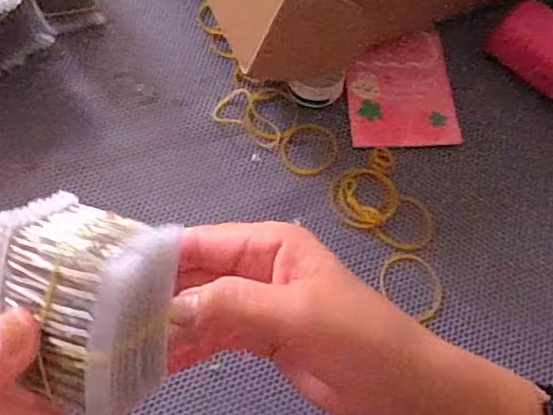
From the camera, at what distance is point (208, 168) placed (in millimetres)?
364

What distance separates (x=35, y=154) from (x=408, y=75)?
0.798 feet

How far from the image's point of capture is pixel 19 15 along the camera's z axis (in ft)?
1.230

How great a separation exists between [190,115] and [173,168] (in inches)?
1.48

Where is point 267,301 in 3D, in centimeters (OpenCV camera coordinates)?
(-0.3, 3.4, 22.2)

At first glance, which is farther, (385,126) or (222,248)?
(385,126)

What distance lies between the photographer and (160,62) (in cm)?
38.5

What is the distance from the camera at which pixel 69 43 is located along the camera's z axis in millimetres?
380

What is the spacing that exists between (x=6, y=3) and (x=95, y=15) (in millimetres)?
65

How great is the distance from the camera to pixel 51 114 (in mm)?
369

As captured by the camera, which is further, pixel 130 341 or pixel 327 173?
pixel 327 173

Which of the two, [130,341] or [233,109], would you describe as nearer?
[130,341]

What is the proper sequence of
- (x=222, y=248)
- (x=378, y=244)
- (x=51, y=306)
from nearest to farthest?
(x=51, y=306) < (x=222, y=248) < (x=378, y=244)

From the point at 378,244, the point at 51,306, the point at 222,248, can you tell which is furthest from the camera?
the point at 378,244

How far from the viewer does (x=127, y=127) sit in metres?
0.370

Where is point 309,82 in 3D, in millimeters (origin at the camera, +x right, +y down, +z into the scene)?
(22, -81, 382)

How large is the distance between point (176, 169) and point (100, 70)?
86 mm

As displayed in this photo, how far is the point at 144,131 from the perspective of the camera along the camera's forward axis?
37.0cm

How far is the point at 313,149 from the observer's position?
0.369 m

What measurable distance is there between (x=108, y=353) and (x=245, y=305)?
0.052m

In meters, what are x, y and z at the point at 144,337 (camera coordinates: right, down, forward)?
(-0.046, 0.045, 0.211)

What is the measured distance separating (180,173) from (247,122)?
0.176 ft

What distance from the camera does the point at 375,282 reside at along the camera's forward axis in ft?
1.137
